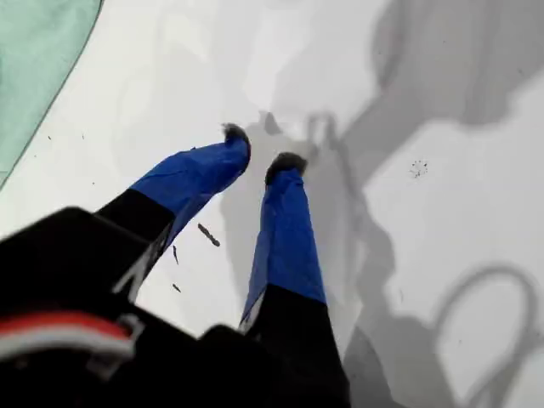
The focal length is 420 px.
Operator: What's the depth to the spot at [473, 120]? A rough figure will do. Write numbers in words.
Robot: one hundred forty-five millimetres
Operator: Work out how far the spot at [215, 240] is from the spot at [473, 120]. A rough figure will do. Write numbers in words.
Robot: one hundred thirty millimetres
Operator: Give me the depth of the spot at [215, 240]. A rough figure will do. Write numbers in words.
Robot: two hundred sixteen millimetres
